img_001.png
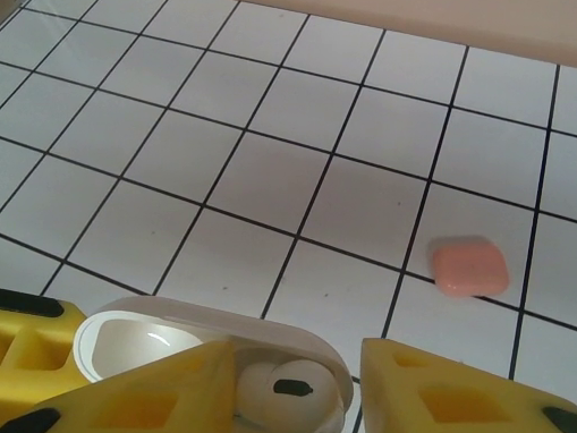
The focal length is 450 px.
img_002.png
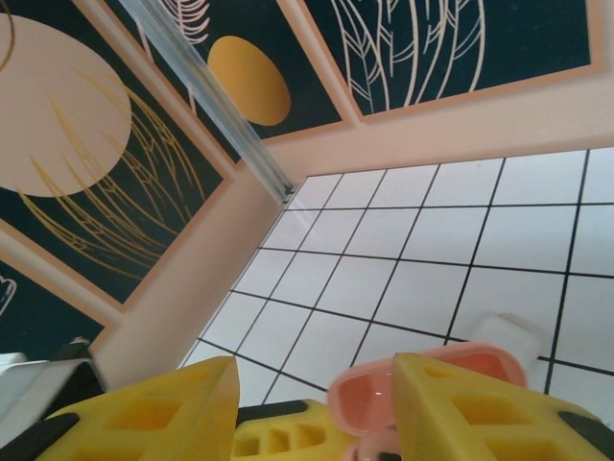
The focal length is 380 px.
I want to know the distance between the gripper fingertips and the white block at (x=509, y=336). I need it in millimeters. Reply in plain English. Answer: About 344 millimetres.
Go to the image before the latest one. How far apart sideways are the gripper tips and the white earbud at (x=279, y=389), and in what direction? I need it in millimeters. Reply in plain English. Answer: 4 millimetres to the left, approximately.
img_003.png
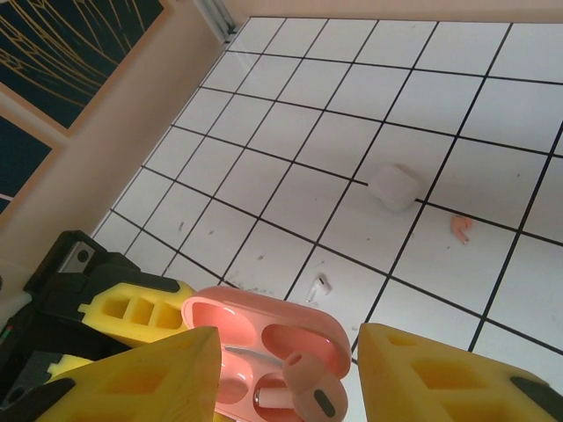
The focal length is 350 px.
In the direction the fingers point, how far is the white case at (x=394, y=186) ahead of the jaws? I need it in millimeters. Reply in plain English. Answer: About 326 millimetres.
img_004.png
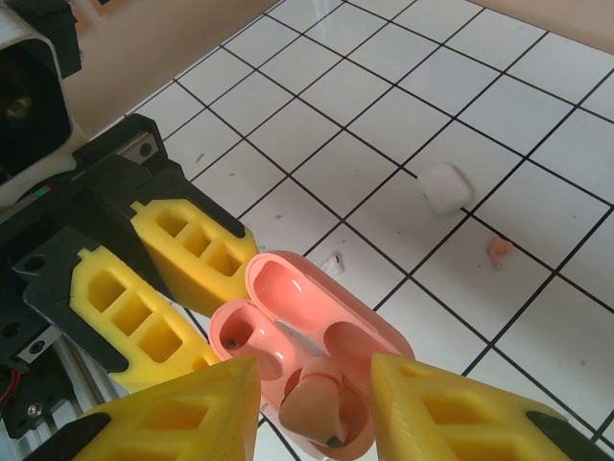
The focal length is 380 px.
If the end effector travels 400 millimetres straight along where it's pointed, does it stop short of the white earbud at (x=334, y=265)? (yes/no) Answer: No
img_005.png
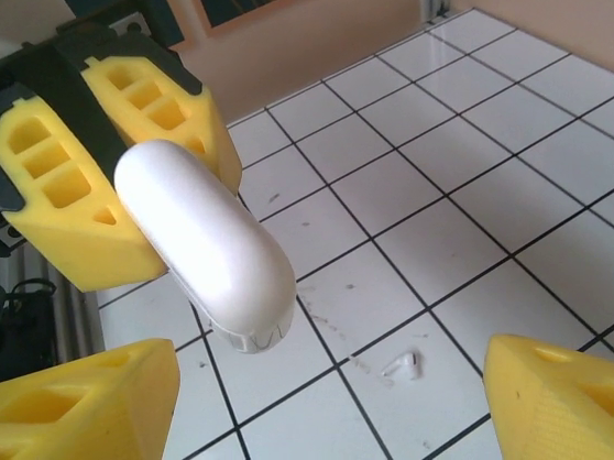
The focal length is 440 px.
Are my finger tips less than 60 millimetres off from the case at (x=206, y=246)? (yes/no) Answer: Yes
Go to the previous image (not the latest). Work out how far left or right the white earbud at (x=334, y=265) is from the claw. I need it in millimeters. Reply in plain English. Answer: About 27 millimetres to the right.
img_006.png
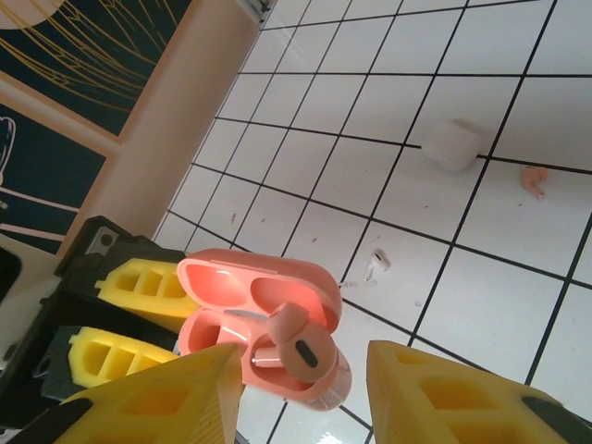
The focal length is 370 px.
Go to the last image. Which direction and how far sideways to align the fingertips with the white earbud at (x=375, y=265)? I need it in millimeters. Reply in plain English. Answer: That's 86 millimetres to the right.
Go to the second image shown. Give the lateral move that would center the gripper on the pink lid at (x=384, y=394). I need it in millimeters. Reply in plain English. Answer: Should be 23 millimetres to the right.
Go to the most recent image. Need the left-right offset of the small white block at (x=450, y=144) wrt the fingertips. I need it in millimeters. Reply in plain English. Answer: 164 millimetres to the right, more or less.
